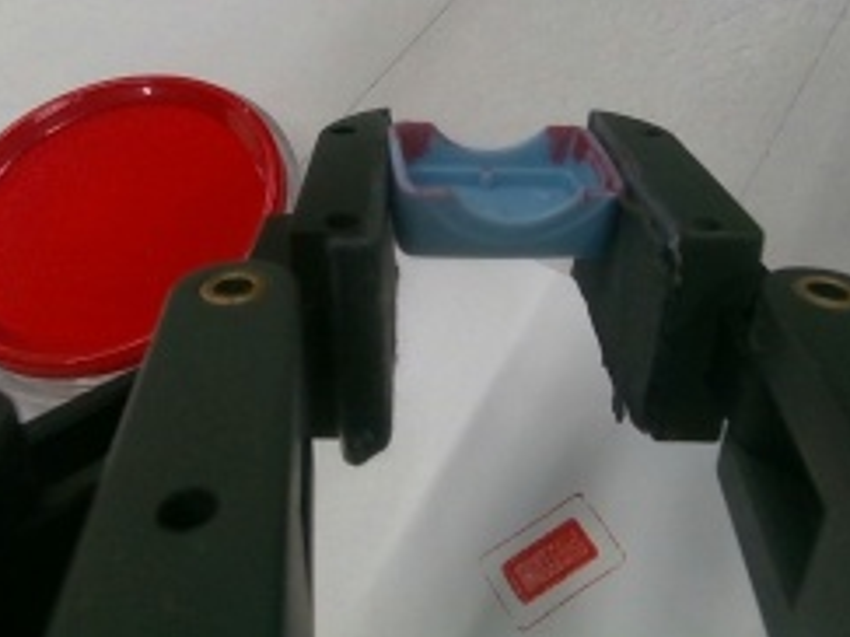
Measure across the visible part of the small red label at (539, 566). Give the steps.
True span ≈ 1.5 cm
Edge pixels: (513, 584), (586, 536)
Span in pixels = sqrt((586 - 513)^2 + (584 - 536)^2) = 87 px
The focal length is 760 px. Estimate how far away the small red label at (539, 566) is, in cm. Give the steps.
Depth = focal length * true span / span in pixels = 760 * 1.5 / 87 = 13.1 cm
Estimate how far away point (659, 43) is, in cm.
19.6
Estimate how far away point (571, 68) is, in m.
0.193
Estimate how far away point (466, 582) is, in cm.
12.8
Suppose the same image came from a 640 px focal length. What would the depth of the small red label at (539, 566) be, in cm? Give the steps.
Depth = focal length * true span / span in pixels = 640 * 1.5 / 87 = 11.0 cm
